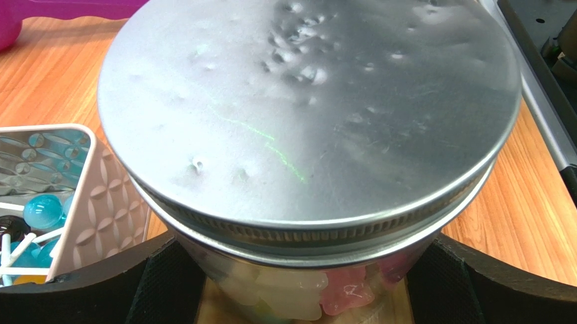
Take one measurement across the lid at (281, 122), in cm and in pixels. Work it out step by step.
Physical size ~ 7.2 cm
Opposite edges: (102, 122), (514, 122)
Size in the image = 514 - 102 = 412 px
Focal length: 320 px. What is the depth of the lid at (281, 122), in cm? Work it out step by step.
Depth = focal length * physical size / size in the image = 320 * 7.2 / 412 = 5.6 cm
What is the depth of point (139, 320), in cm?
8.9
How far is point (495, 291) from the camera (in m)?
0.077
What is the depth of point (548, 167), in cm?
17.3
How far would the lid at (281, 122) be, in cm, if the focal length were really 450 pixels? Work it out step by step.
Depth = focal length * physical size / size in the image = 450 * 7.2 / 412 = 7.9 cm
